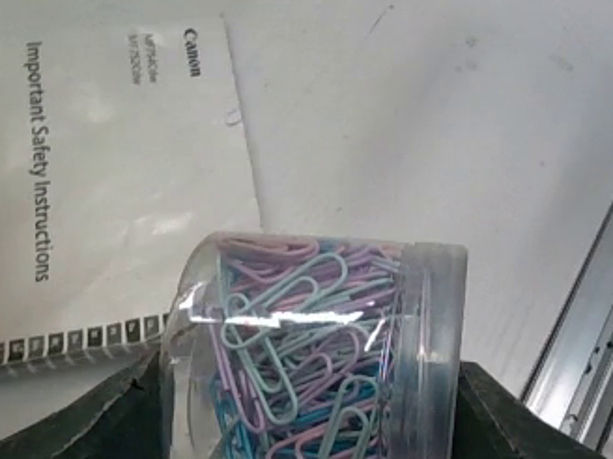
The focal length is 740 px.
If I'm looking through this camera, how far away is the point at [385, 336] (cm)? Just the number.
12.7
Which is closest to the camera between the point at [195, 25] and the point at [314, 353]?
point at [314, 353]
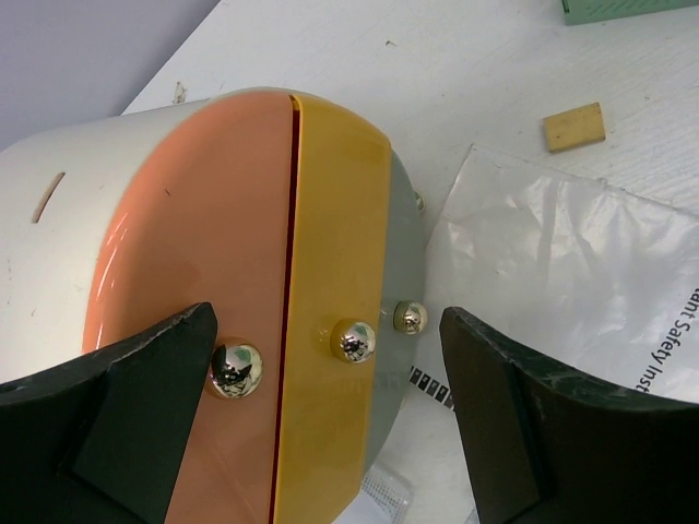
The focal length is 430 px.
If I'm looking through this camera, how far away is the point at [437, 50] (cm)? Just the number.
32.2
Which is closest to the camera between the point at [612, 22] and the point at [121, 34]?
point at [612, 22]
